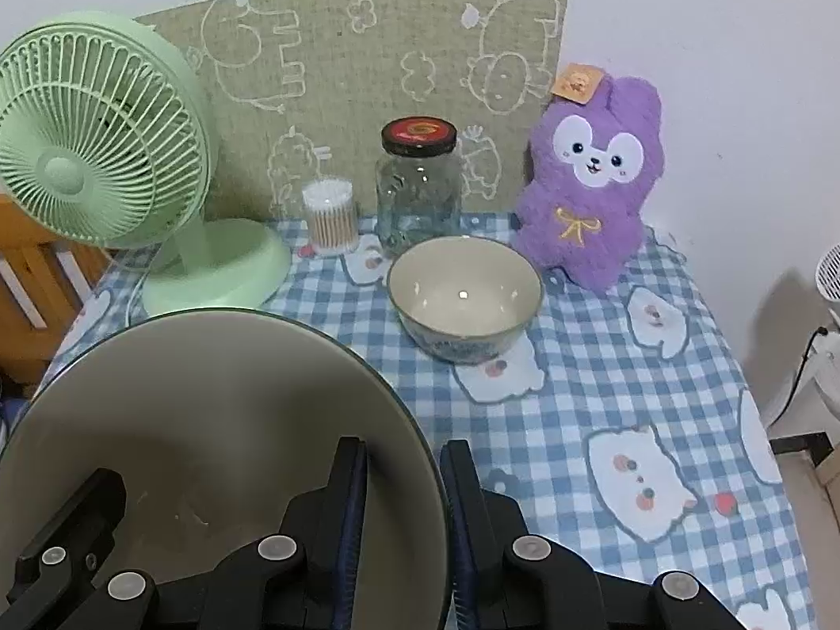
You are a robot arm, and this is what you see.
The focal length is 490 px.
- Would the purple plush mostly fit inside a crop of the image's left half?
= no
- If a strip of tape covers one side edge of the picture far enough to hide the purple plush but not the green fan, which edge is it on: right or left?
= right
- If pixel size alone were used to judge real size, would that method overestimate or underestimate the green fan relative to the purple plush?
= overestimate
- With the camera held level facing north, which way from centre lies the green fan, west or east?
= west
